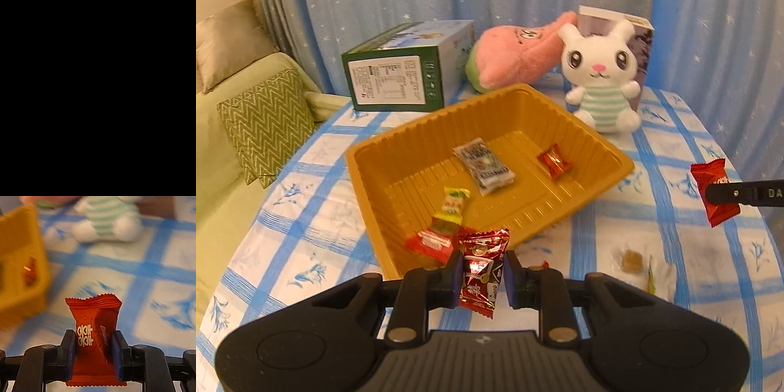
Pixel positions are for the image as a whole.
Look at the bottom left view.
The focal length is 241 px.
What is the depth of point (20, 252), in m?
0.417
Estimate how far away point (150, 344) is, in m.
0.243
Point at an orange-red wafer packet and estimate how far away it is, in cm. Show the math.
Pixel: (94, 336)
Opposite edges: (94, 296), (96, 386)
Span in the image = sqrt((96 - 94)^2 + (386 - 296)^2) = 90 px
True span: about 5.4 cm
Distance = focal length * true span / span in the image = 241 * 5.4 / 90 = 14.5 cm
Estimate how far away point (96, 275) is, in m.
0.336
